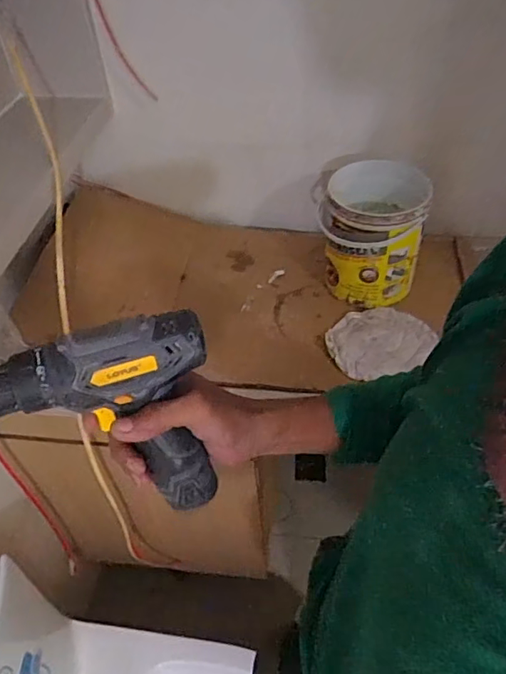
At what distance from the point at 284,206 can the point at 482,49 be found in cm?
45.4

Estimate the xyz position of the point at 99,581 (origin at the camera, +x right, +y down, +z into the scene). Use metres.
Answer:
(-0.400, 0.638, 1.389)

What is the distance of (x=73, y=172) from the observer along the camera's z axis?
1139 millimetres

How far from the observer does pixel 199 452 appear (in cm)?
46.1

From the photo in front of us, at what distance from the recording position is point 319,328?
966mm

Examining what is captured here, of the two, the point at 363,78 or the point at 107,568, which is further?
the point at 107,568

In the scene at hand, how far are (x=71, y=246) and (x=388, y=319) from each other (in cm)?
58.9

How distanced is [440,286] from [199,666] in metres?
0.955

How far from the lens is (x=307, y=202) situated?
114.0 centimetres

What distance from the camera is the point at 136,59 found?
0.904 m

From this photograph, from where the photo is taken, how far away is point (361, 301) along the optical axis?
985 mm

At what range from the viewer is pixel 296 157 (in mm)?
1091

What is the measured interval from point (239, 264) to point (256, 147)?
0.243 m

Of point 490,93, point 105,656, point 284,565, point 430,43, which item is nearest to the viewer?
point 430,43

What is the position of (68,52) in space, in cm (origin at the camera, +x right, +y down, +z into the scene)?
(-31.8, -49.0, 91.7)

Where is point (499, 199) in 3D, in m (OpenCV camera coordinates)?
(0.500, -0.278, 1.082)

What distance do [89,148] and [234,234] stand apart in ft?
1.125

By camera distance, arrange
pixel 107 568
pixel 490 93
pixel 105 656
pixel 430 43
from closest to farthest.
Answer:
pixel 430 43 < pixel 490 93 < pixel 105 656 < pixel 107 568

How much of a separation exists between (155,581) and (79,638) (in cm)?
37.4

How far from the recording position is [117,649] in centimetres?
107.9

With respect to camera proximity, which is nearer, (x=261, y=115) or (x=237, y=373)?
(x=237, y=373)

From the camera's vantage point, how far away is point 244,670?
1.076 meters

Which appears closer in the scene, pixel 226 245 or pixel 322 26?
pixel 322 26
